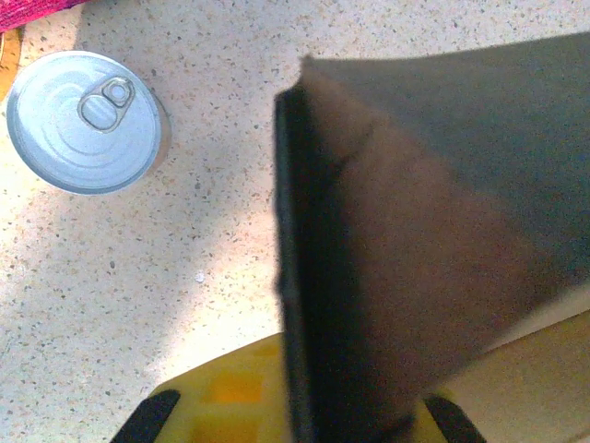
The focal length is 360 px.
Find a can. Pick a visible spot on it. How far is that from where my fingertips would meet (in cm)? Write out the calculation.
Where the fingertips would meet: at (299, 353), depth ≈ 9.3 cm
Can: at (88, 126), depth ≈ 19.1 cm
Forward = object depth - fingertip depth = 19.1 - 9.3 = 9.8 cm
Right of the fingertips ≈ -11.2 cm
Down from the fingertips ≈ -8.5 cm
Total distance = sqrt(forward^2 + right^2 + down^2) = sqrt(9.8^2 + (-11.2)^2 + (-8.5)^2) = 17.1 cm
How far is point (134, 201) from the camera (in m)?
0.260
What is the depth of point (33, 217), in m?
0.246
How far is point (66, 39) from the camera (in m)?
0.232
